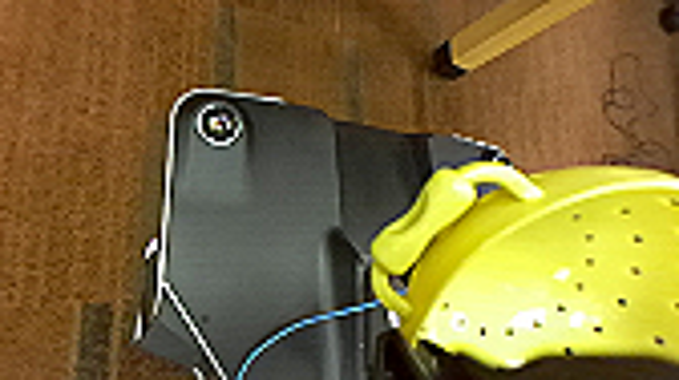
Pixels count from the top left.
What's the distance to the point at (321, 212) from the camera position, in inches?
about 19.8 inches
Is the point at (66, 119) located more distant from the camera compared to the point at (584, 135)? Return a boolean.
false
Tell me the distance from the viewpoint to the point at (450, 276). In inches, please.
about 5.3 inches
How far into the scene is the point at (624, 66), counting from the camera, in inches?
about 67.2 inches
Say the depth of the point at (640, 252). In inches, please.
about 5.2 inches
How far would I have to move to get from the point at (584, 135) to the point at (66, 119) in a straight line, in inches?
about 65.7 inches
